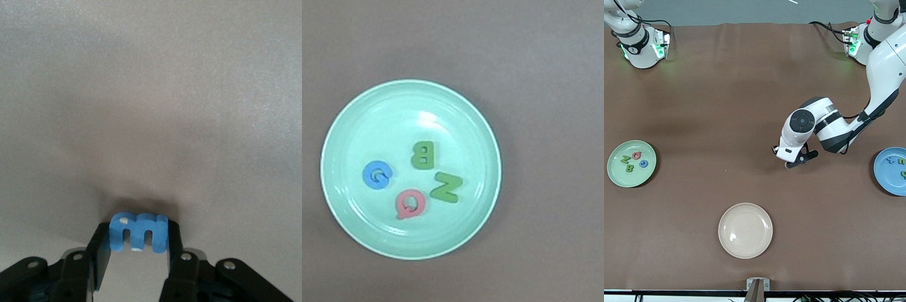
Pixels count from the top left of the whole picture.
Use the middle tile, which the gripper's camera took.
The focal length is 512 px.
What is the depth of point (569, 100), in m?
0.572
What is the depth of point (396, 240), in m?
0.588
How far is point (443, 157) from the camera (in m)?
0.580
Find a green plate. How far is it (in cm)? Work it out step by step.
Position in the image: (446, 119)
Endpoints: (346, 105), (475, 234)
Size in the image = √((475 - 346)² + (234 - 105)²) = 182 px
Actual size ≈ 19.9 cm
Depth = focal length × actual size / size in the image = 512 × 19.9 / 182 = 56.0 cm
